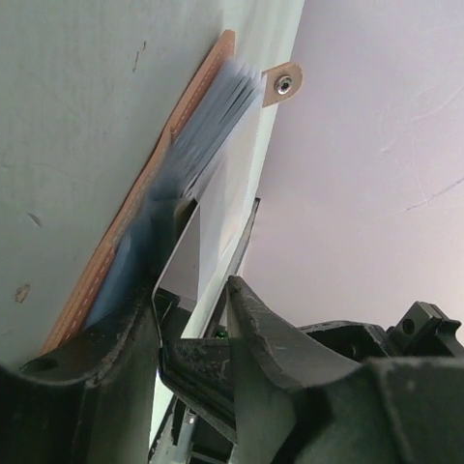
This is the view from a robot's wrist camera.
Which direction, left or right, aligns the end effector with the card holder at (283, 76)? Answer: right
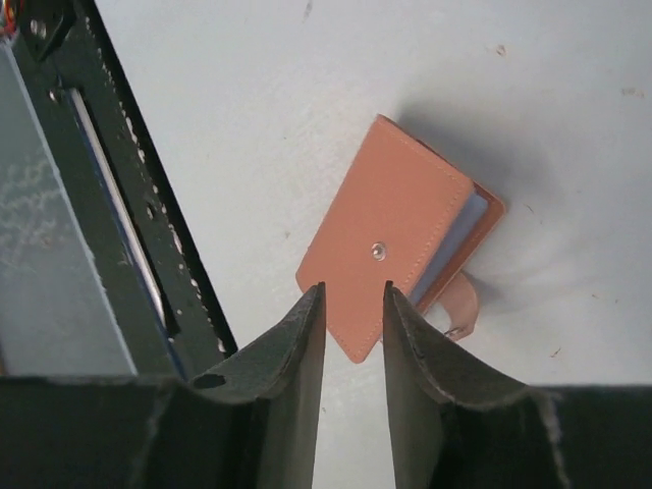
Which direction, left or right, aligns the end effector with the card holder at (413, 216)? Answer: right
